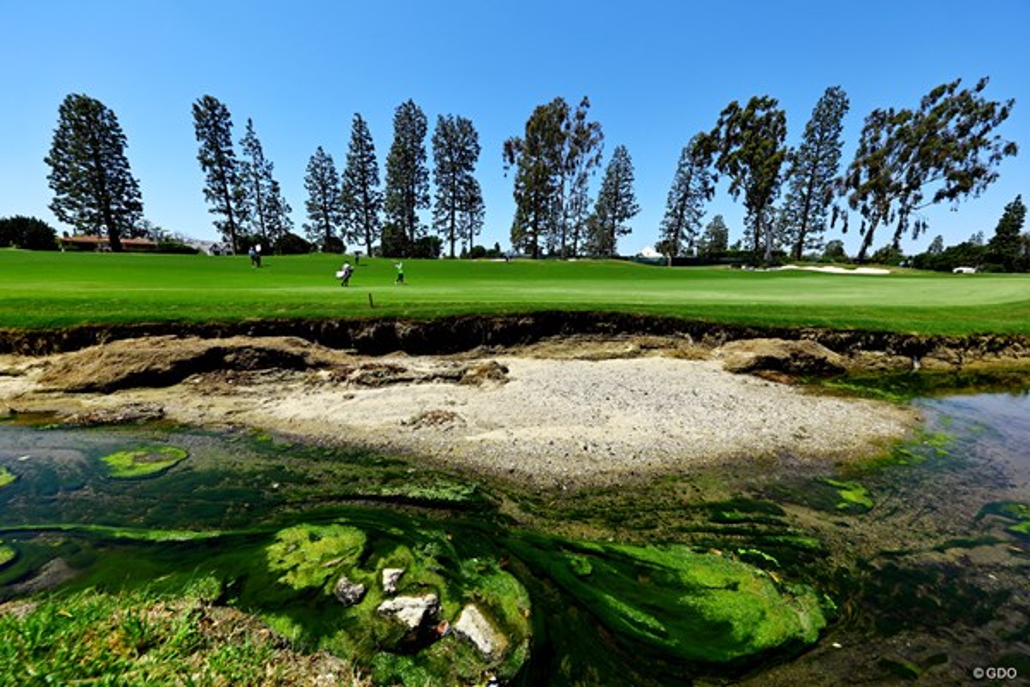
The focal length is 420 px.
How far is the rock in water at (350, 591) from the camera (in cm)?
399.4
